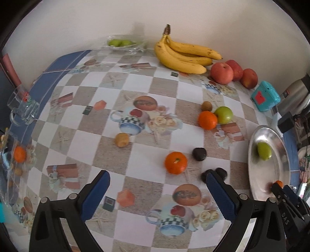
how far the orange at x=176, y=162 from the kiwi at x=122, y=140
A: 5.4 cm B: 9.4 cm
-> B
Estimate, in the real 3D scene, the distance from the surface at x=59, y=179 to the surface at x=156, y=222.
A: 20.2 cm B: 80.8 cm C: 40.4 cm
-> A
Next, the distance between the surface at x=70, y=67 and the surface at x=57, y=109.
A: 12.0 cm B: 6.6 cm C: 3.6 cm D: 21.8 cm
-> D
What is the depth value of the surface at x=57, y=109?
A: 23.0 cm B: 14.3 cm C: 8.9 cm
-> A
